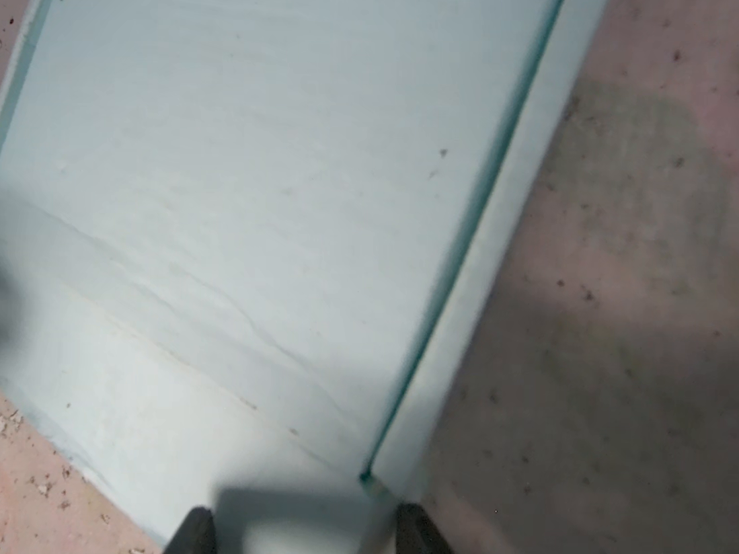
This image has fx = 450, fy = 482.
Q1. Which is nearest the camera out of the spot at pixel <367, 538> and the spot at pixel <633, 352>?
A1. spot at pixel <367, 538>

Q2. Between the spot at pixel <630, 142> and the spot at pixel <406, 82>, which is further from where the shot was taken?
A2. spot at pixel <630, 142>

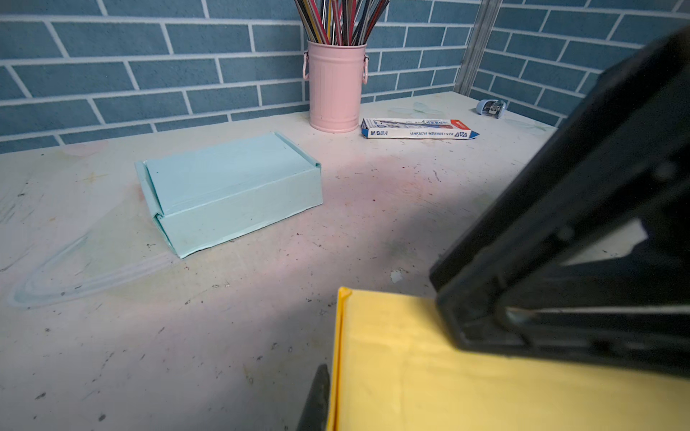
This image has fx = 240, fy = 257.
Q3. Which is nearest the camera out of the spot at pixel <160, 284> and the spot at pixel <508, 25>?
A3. spot at pixel <160, 284>

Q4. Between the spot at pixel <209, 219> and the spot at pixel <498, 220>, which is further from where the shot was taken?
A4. spot at pixel <209, 219>

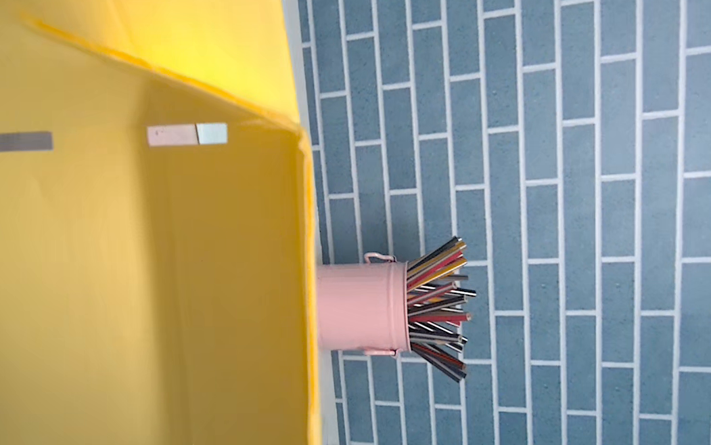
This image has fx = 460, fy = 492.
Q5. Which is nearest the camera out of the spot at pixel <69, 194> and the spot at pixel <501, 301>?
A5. spot at pixel <69, 194>

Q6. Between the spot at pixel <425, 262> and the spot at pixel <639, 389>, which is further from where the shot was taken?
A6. spot at pixel <639, 389>

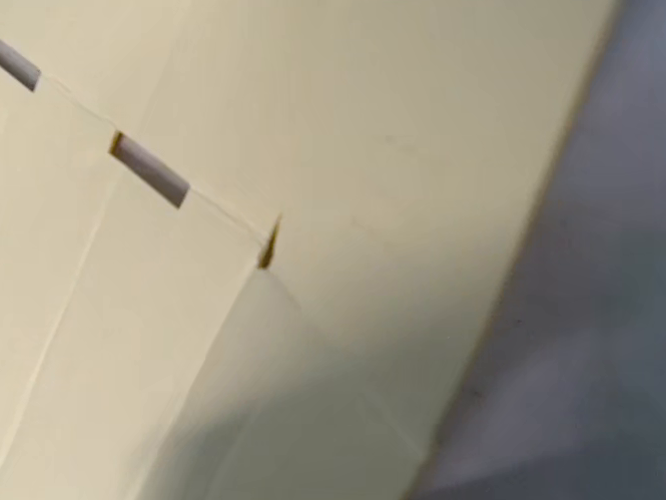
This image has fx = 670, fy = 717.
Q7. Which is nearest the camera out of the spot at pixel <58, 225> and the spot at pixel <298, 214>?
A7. spot at pixel <298, 214>

